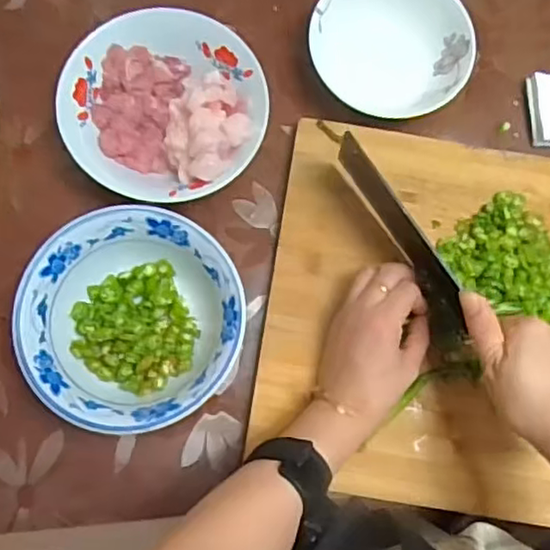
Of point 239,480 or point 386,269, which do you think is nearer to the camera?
point 239,480

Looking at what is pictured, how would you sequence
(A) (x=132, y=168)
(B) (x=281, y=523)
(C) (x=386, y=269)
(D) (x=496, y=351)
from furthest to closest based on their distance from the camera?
(A) (x=132, y=168) → (C) (x=386, y=269) → (D) (x=496, y=351) → (B) (x=281, y=523)

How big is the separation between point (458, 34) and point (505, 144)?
11.0cm

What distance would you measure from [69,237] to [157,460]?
0.20 metres

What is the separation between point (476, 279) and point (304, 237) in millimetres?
152

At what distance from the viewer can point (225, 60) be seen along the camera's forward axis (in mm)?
574

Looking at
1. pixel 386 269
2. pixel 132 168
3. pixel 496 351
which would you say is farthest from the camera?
pixel 132 168

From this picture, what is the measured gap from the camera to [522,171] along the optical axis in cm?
58.9

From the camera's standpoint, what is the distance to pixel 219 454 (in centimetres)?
54.9

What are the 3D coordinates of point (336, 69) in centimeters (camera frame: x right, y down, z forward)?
(5.6, -18.7, 59.3)

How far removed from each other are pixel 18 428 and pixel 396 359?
326 millimetres

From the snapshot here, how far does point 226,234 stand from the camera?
584 millimetres

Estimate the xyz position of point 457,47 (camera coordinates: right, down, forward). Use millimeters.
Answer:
(167, -207, 596)

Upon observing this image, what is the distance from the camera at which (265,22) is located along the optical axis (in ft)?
2.06

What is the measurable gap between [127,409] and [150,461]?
6.6cm

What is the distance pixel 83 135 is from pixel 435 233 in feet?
1.04

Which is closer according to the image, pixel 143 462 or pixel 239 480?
pixel 239 480

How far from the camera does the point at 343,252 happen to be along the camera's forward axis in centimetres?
56.6

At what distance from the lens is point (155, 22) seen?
22.55 inches

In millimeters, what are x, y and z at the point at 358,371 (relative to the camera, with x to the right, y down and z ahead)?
(64, 74, 493)

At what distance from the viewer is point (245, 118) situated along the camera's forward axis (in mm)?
554

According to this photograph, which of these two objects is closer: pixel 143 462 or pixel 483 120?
pixel 143 462

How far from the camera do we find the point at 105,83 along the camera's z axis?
57.0cm
